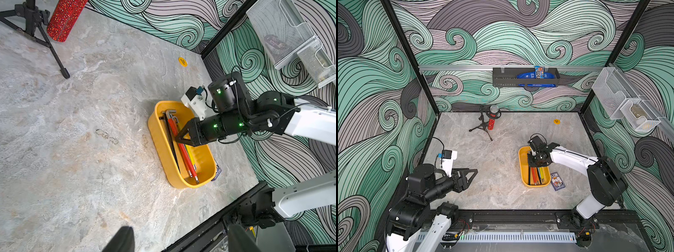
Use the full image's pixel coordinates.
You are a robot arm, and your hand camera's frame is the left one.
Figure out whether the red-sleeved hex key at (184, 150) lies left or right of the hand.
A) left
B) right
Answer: B
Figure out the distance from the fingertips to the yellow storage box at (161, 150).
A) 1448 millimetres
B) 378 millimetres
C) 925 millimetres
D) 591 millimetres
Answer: B
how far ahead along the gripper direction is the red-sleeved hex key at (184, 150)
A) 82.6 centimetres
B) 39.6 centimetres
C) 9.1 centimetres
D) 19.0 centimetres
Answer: B
